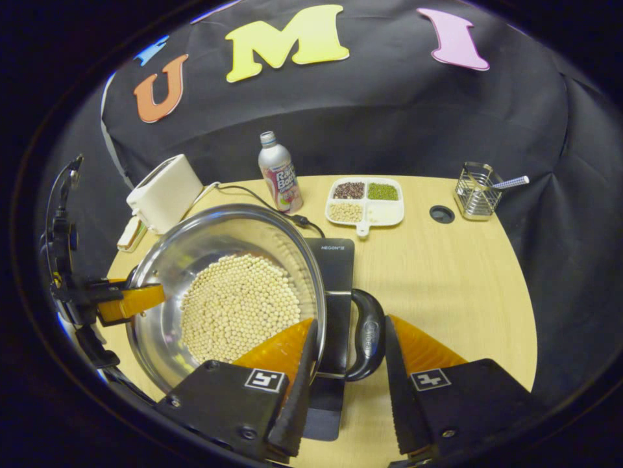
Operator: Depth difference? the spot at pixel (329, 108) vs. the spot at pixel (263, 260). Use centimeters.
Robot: 22.6 cm
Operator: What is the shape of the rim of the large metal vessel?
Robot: Round
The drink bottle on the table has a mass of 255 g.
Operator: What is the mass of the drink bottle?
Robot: 255 g
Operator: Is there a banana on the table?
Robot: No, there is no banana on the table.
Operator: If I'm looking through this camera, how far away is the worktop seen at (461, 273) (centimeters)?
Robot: 26.9 cm
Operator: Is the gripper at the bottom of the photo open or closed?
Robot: Open, around the handle
